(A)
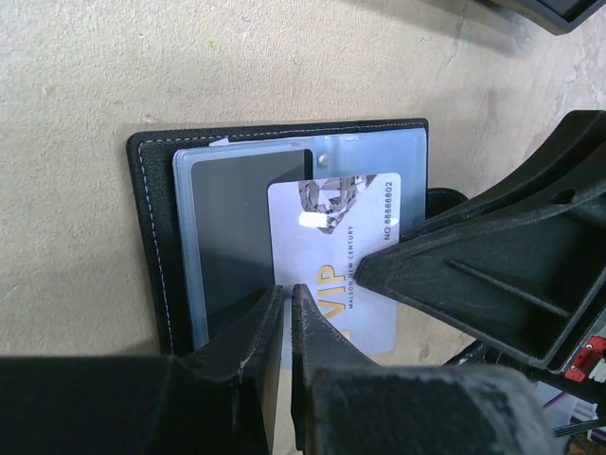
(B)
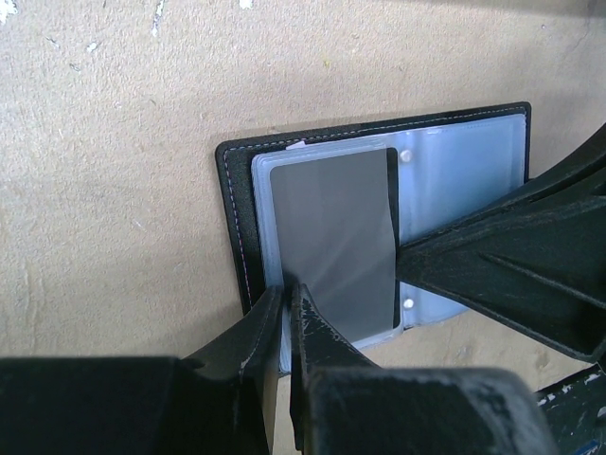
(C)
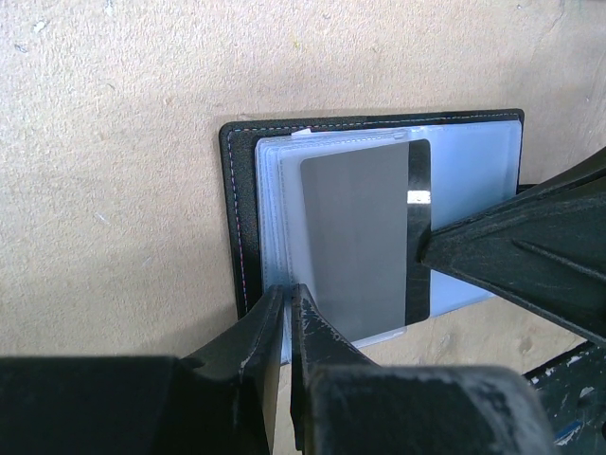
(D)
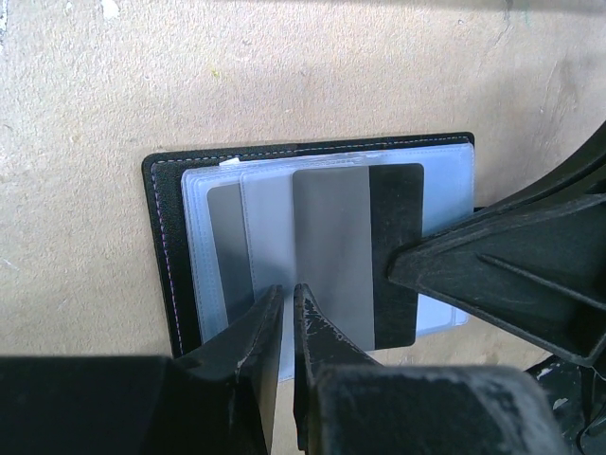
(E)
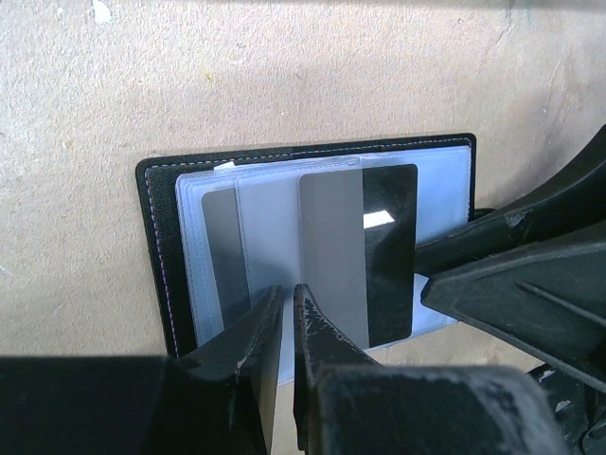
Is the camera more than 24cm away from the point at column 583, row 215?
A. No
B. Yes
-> A
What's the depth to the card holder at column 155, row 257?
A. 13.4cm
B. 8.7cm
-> A
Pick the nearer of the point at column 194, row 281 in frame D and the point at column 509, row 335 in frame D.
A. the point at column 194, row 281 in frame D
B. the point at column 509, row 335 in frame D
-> A
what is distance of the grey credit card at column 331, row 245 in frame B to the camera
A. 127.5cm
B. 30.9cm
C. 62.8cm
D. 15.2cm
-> D
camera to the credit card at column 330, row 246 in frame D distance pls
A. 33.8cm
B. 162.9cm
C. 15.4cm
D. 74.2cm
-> C
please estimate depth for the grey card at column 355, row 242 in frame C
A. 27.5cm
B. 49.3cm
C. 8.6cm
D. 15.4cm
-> D
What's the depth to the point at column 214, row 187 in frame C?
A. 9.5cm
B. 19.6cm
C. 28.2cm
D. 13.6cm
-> D
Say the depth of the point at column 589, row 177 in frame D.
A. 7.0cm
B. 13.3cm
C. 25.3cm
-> B
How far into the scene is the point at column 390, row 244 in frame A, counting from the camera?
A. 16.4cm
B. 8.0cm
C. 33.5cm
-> A
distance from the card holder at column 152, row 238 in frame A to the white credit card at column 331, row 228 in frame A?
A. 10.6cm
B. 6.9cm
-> B
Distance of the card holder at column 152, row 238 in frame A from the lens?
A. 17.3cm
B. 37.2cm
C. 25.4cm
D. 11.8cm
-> D
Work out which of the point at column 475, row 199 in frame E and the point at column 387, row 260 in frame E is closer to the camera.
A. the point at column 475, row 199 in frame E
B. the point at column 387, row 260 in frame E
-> B
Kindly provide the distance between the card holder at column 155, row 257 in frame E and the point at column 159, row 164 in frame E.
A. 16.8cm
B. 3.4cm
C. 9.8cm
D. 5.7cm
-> B
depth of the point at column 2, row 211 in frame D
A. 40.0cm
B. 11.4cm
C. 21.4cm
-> B
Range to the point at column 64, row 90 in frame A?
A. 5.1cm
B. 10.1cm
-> B
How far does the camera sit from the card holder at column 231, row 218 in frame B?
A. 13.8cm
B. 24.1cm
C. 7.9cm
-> A
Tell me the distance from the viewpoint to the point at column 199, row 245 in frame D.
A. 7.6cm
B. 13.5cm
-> B
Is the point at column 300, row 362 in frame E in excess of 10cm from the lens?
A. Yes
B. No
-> B
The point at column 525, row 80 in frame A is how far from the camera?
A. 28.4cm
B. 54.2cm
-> A
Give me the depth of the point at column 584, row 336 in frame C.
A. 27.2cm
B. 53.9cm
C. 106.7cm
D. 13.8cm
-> D
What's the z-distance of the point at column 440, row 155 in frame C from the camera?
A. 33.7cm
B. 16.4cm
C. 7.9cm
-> B
